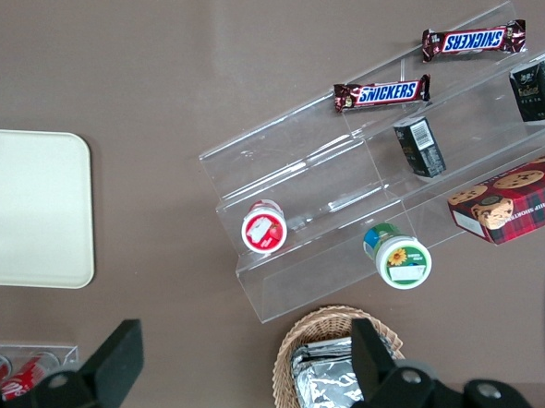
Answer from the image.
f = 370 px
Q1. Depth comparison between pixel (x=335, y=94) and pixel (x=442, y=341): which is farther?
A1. It would be pixel (x=442, y=341).

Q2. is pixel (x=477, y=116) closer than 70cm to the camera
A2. yes

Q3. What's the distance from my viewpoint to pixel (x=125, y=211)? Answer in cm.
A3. 59.1cm, roughly.

